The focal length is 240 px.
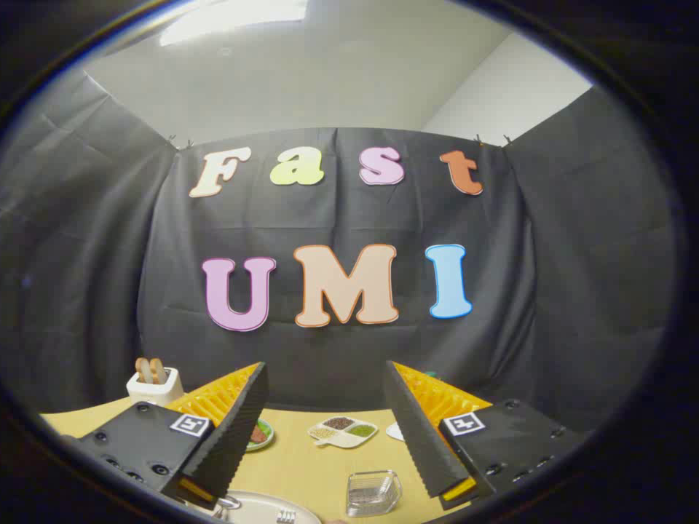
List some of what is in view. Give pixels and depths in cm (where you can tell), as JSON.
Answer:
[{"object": "white toaster", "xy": [154, 383], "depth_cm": 37.0}, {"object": "light wooden table", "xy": [306, 466]}, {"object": "white plate", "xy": [258, 506]}, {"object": "fork", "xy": [285, 516]}, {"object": "spoon", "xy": [227, 503]}, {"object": "small square see-through cutlery holder", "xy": [373, 493]}]

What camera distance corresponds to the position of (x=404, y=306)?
0.783 meters

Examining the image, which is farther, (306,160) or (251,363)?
(306,160)

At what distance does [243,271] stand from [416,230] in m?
0.655

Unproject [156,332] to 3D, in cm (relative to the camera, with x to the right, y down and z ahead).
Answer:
(-79.0, 33.0, 70.4)

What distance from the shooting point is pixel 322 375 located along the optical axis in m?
0.710

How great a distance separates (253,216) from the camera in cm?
86.0

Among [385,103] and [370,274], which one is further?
[385,103]

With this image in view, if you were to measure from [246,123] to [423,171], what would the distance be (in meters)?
1.591

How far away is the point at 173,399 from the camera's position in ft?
1.157

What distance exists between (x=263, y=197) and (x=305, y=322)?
22.83 inches

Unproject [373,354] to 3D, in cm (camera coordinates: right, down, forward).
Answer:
(8.3, 35.2, 73.5)

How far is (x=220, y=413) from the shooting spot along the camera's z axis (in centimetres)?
7.0

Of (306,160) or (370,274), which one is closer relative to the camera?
(370,274)

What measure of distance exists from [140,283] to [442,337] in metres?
1.264

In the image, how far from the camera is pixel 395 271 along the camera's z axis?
32.07 inches

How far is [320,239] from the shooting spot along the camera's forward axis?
841 mm

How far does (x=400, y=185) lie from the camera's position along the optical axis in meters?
0.912
